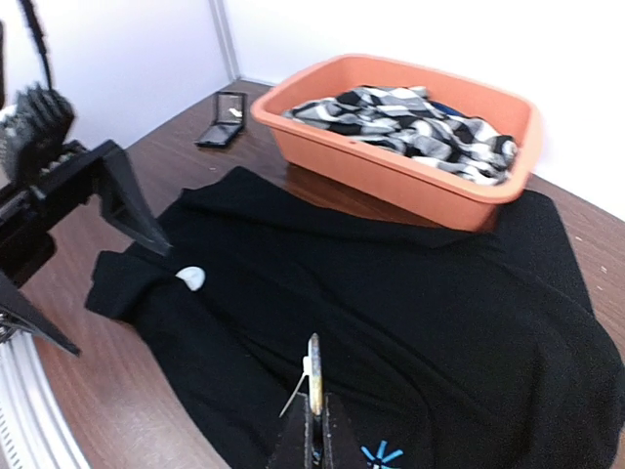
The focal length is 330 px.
Operator: From the camera, how far is the spot at column 535, row 94 (cm)?
Robot: 41.1
Operator: From the camera, how far is the spot at column 265, row 233 (cm)?
Robot: 42.5
Operator: From the camera, how far is the spot at column 454, row 347 (cm)?
Robot: 30.1
Operator: From the camera, how far is the spot at column 416, row 449 (cm)?
Robot: 23.6
Operator: From the camera, how far is the spot at column 106, row 329 (cm)?
Robot: 35.3
Operator: From the camera, how far is the spot at column 393, row 139 (cm)?
Robot: 38.1
